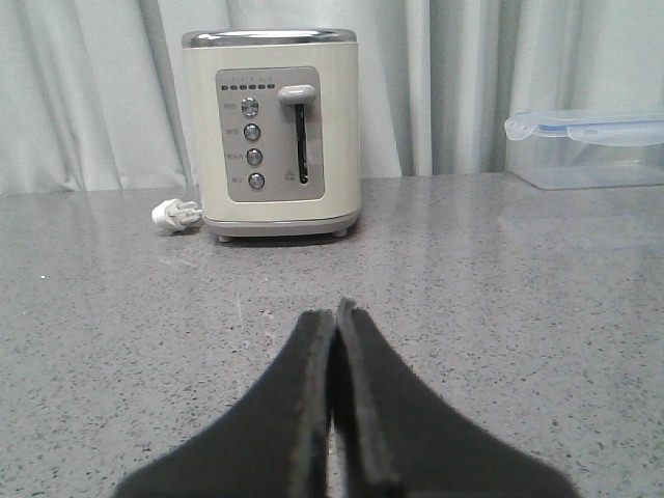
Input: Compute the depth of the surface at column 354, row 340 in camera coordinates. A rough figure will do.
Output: 4 inches.
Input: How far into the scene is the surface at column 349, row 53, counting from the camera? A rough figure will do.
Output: 16 inches.
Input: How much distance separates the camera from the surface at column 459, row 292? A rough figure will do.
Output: 14 inches.
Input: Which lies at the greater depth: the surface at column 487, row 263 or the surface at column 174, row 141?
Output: The surface at column 174, row 141.
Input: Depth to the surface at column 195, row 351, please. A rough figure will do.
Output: 12 inches.
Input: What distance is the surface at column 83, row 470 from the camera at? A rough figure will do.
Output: 9 inches.
